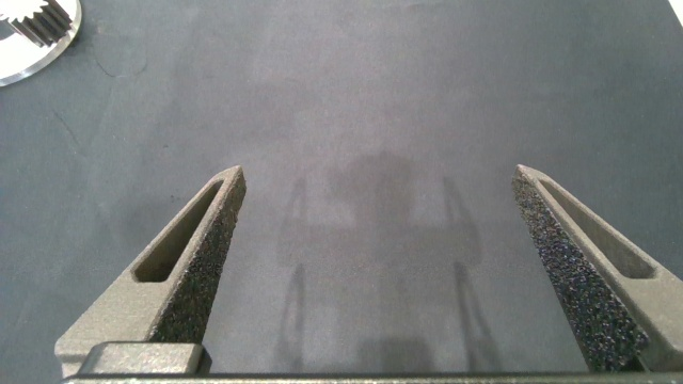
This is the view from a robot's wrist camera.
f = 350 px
**Would you say the point at (x=284, y=22) sits under 200 millimeters away from the camera? Yes or no?**
no

**What's the z-distance of the point at (x=335, y=140) from the camera, in mm?**
Somewhere near 264 millimeters.

**The point at (x=377, y=70) is how far from the camera, in mm?**
The depth is 287 millimeters.

**What's the camera depth reading for the point at (x=665, y=333), in mm?**
Estimated at 66 millimeters.

